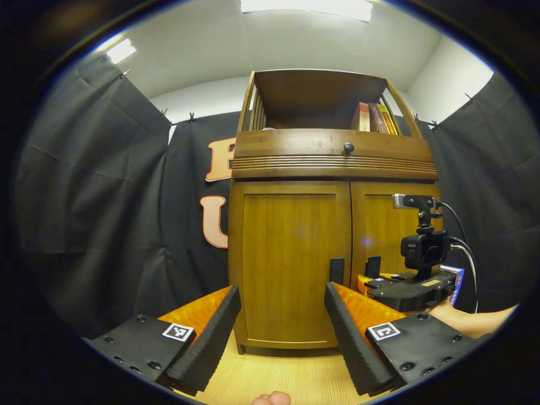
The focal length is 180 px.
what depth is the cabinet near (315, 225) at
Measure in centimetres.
38.6

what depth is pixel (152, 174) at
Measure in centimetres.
94.8

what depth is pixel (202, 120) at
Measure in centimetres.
118.3

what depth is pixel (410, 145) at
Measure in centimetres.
37.7

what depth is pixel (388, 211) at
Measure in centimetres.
37.3

